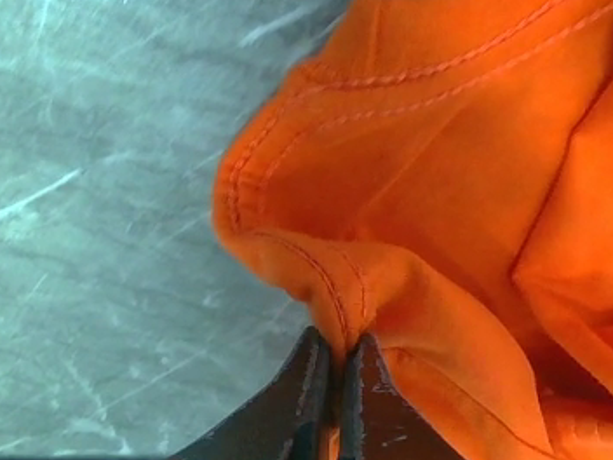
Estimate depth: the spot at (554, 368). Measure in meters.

It's 0.21 meters away.

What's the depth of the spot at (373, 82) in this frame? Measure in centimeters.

Depth: 15 centimeters.

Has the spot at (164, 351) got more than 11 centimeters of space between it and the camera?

Yep

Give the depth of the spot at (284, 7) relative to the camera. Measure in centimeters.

It's roughly 14 centimeters from the lens.

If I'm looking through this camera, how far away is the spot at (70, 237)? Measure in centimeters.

It's roughly 17 centimeters from the lens.

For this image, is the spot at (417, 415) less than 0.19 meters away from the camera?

Yep

